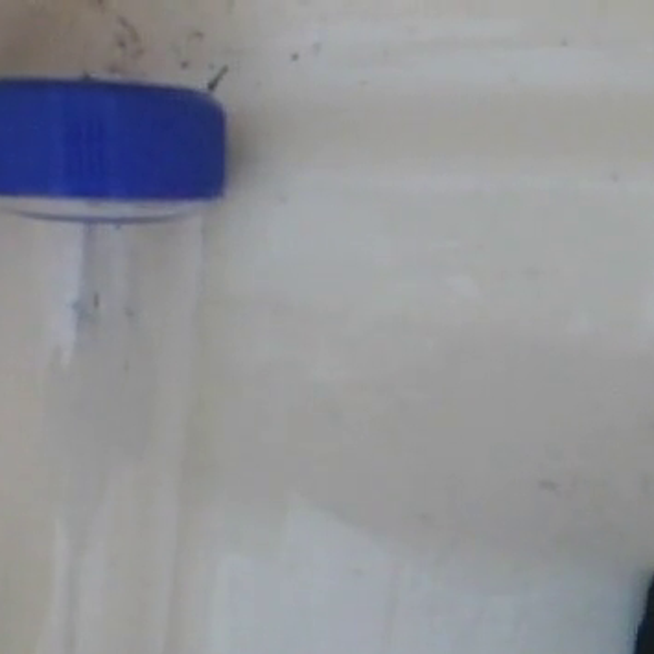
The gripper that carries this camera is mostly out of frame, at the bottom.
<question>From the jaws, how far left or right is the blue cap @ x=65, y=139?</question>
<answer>left by 22 mm</answer>
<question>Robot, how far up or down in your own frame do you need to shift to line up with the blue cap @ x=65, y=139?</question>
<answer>up by 64 mm</answer>
